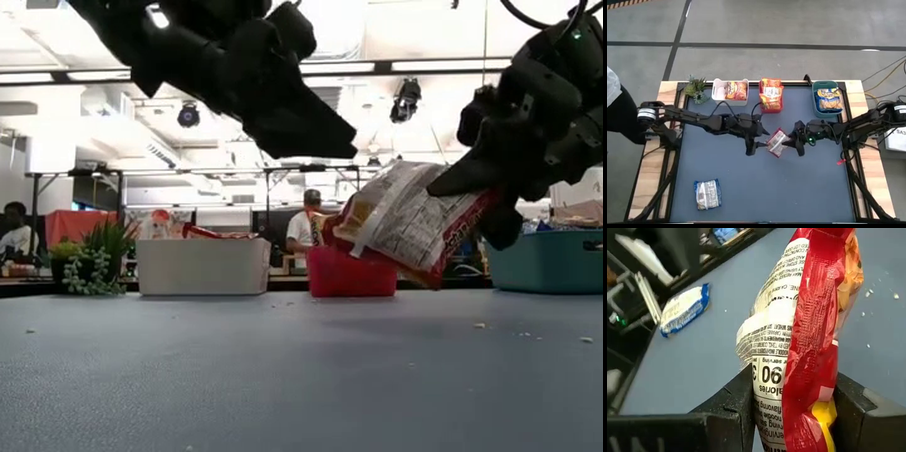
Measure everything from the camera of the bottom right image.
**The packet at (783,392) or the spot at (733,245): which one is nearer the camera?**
It looks like the packet at (783,392) is nearer.

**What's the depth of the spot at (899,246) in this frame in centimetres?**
Maybe 24.5 centimeters.

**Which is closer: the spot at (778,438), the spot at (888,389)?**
The spot at (778,438) is nearer.

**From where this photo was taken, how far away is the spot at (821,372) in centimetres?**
The spot at (821,372) sits about 6.9 centimeters away.

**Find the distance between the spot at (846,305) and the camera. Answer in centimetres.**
7.3 centimeters from the camera.

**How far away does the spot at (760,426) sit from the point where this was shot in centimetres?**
7.8 centimeters, roughly.

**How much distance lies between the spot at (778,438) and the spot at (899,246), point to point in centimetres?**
Close to 29.3 centimeters.

